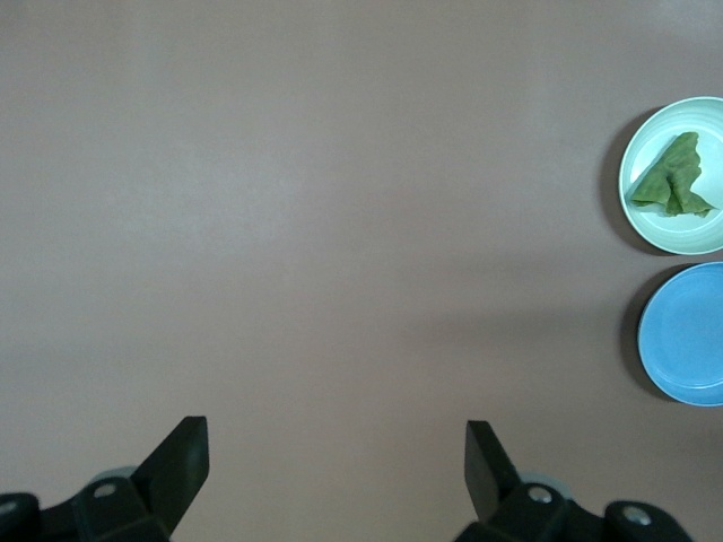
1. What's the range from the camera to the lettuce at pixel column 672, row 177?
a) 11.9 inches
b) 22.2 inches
b
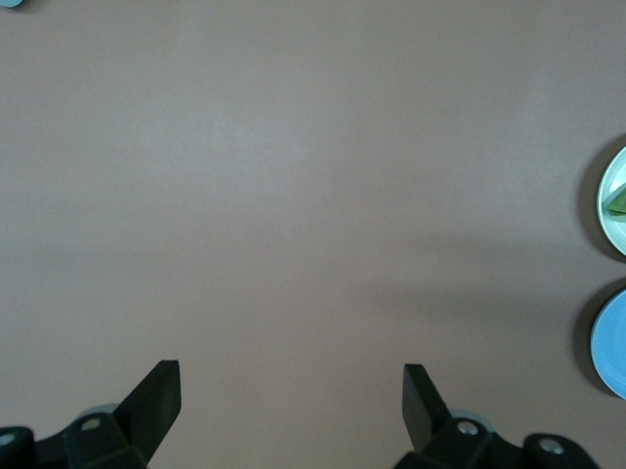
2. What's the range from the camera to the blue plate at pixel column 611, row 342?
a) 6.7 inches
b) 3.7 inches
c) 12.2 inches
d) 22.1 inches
d
